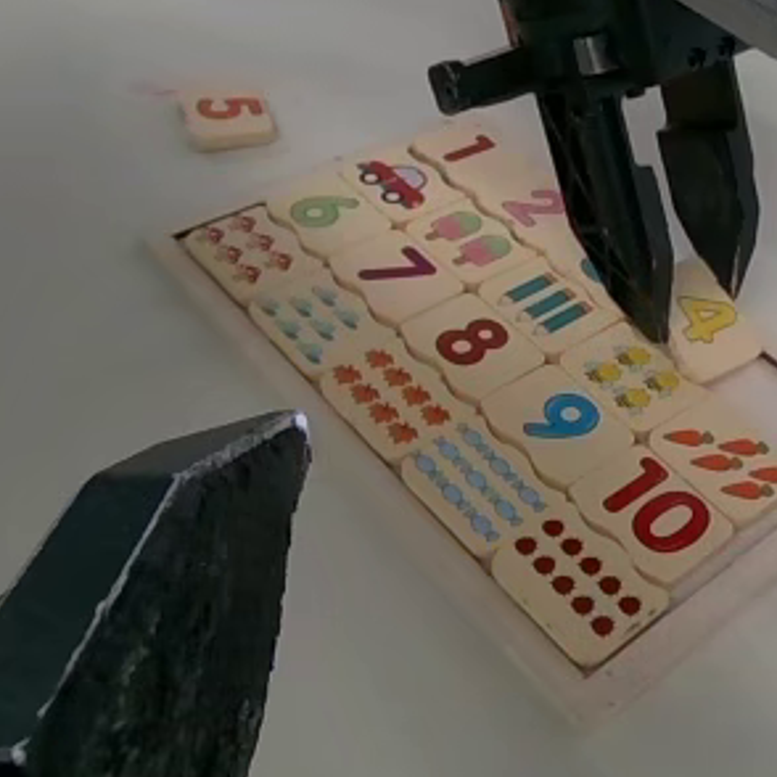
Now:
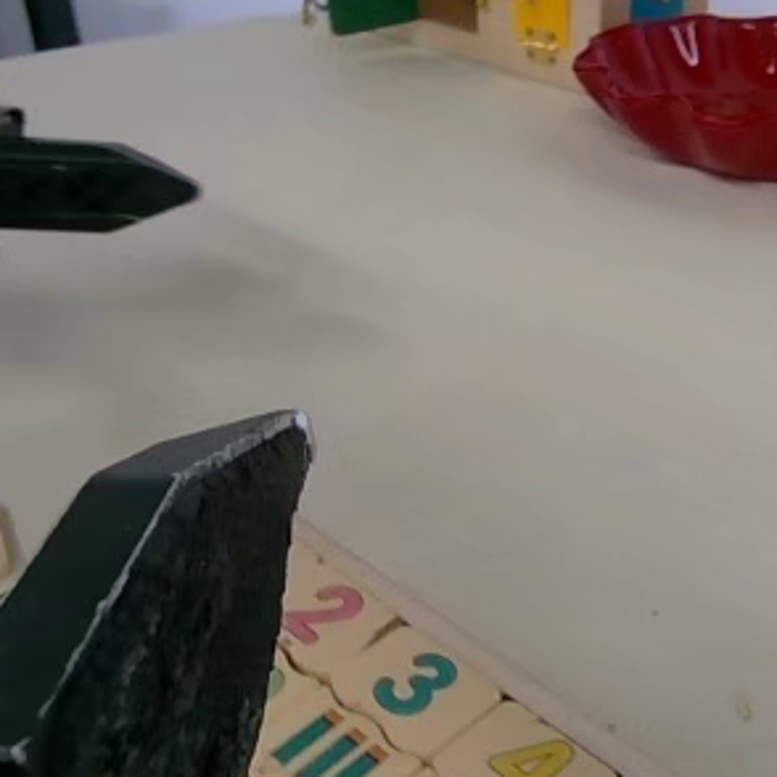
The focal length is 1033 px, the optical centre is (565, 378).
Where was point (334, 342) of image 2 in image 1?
hidden
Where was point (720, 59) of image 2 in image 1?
out of view
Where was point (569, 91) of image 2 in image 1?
out of view
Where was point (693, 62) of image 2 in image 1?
out of view
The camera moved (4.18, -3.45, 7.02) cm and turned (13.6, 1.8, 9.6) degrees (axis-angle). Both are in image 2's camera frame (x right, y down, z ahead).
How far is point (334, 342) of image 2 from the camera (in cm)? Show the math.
In image 1: hidden, so can't triangulate
Depth by eye ≈ 39.6 cm
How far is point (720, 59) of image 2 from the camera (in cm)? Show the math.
In image 1: out of view, so can't triangulate
Depth by eye ≈ 66.2 cm
